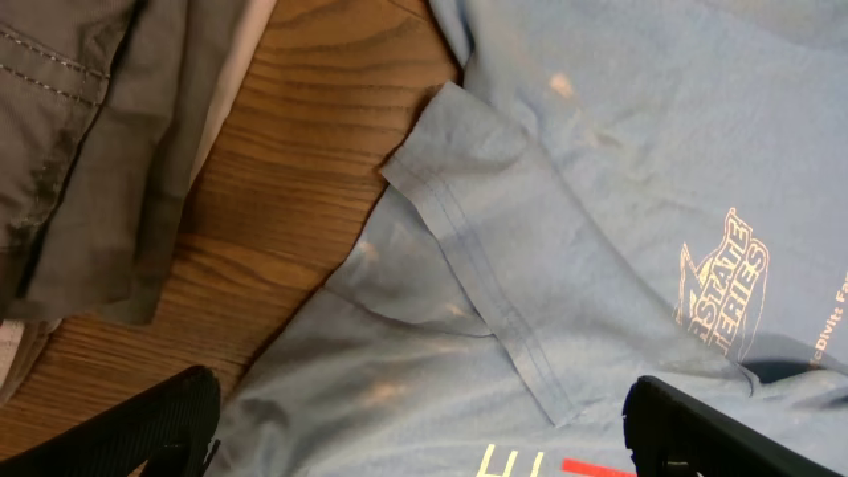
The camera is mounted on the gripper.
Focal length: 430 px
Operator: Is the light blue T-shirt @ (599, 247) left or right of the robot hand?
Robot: right
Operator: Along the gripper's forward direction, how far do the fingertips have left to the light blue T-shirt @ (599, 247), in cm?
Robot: ~12.5 cm
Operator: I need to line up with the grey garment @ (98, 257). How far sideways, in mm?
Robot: left 99 mm
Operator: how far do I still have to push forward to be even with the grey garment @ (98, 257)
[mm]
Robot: ~44 mm
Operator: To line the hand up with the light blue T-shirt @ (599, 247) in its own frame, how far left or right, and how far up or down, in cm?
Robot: right 9.0 cm and down 2.8 cm
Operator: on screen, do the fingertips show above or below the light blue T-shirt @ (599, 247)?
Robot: below
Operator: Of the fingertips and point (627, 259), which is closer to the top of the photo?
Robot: point (627, 259)
